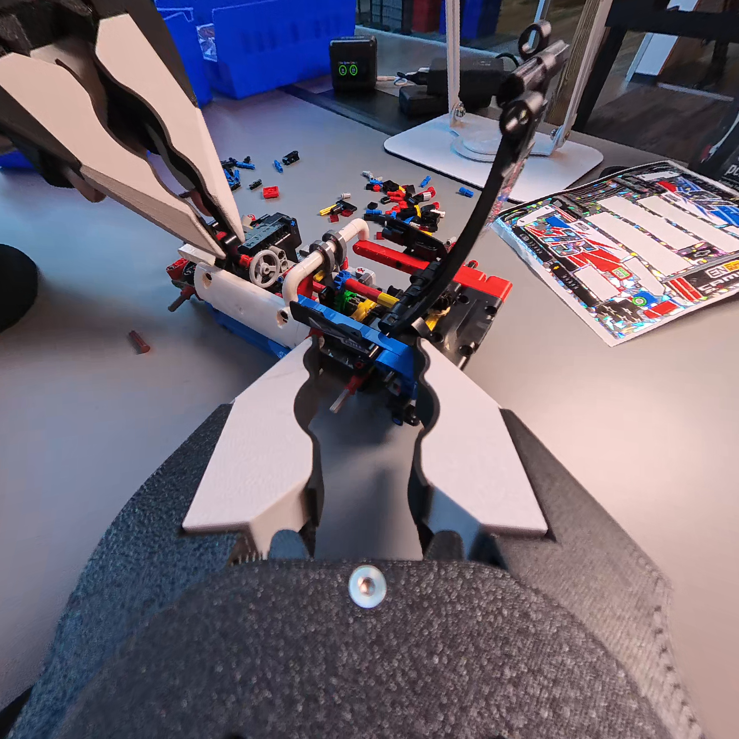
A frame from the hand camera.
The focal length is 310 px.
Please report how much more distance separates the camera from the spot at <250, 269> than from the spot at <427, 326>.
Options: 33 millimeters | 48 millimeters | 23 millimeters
33 millimeters
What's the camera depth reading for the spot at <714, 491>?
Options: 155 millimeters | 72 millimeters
155 millimeters
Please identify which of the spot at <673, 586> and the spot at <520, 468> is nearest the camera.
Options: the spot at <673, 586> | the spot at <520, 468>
the spot at <520, 468>
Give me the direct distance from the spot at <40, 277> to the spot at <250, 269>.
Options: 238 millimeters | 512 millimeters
238 millimeters
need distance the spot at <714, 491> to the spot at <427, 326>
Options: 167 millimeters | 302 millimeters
167 millimeters
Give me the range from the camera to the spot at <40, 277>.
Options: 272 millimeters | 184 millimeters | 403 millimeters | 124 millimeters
272 millimeters
